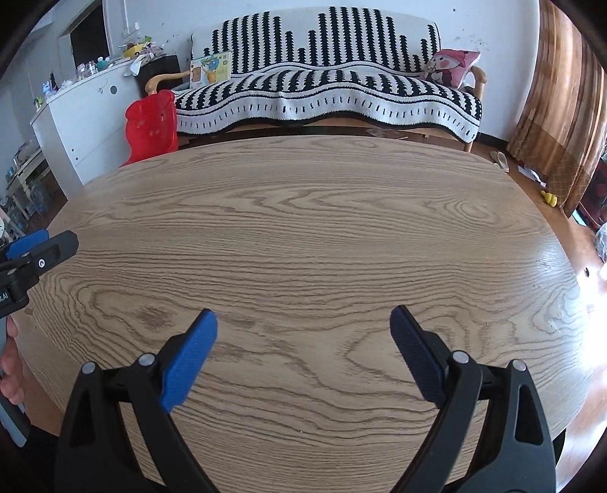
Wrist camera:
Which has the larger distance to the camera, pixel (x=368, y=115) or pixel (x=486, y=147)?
pixel (x=486, y=147)
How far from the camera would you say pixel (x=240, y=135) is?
38.2 in
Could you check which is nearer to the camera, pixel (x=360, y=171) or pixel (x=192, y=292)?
pixel (x=192, y=292)
